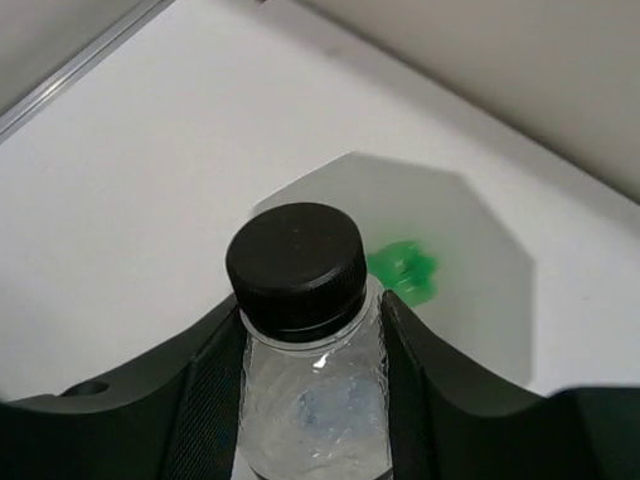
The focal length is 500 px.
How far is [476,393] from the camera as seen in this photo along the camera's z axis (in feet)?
0.241

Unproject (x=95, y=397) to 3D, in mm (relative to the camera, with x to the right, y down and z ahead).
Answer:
(-33, 23, 72)

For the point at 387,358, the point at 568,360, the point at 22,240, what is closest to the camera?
the point at 387,358

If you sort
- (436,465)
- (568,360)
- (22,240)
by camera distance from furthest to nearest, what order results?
(22,240), (568,360), (436,465)

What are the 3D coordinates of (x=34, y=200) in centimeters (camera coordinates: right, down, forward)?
(-37.8, -5.2, 66.4)

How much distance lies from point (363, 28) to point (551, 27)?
0.976 feet

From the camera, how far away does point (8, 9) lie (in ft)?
2.252

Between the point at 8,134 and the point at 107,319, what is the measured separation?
0.323m

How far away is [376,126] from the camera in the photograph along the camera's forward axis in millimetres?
725

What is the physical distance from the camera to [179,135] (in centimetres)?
71.0

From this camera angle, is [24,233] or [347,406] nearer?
[347,406]

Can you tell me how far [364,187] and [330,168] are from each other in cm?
3.2

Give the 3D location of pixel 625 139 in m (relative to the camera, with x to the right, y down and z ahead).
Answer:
(0.400, -0.132, 0.628)

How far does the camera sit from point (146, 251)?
2.099ft

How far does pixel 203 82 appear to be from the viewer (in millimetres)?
748

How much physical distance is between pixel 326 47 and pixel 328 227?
71.9 centimetres

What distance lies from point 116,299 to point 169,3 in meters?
0.507

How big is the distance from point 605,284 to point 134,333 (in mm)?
606

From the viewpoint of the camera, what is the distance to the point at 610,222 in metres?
0.673

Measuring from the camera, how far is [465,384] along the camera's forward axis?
78 mm

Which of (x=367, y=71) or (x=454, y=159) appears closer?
(x=454, y=159)

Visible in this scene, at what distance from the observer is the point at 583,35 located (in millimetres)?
558

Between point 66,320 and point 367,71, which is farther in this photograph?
point 367,71
